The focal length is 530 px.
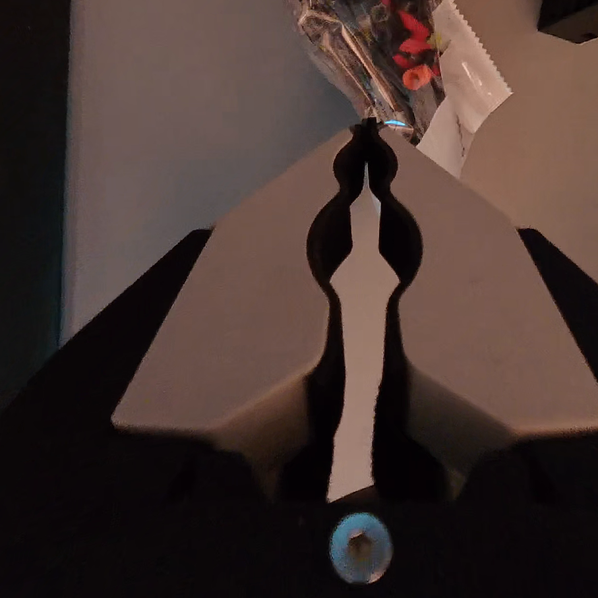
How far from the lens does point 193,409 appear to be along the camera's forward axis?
0.07m

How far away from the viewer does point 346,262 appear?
0.730 ft

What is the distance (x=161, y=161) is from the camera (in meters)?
0.20

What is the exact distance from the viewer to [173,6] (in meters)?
0.19

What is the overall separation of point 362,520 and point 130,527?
0.02 meters

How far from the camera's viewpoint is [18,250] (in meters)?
0.18

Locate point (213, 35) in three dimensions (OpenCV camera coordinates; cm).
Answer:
(-3.3, -10.2, 19.3)

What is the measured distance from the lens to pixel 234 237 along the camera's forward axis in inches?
3.74

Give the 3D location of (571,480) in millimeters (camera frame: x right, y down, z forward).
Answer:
(31, 19, 61)

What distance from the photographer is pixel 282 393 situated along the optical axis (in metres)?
0.07

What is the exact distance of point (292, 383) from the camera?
0.07 m

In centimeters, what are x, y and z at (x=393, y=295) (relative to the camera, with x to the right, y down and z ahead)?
(4.0, -0.3, 22.1)

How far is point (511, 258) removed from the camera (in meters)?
0.09
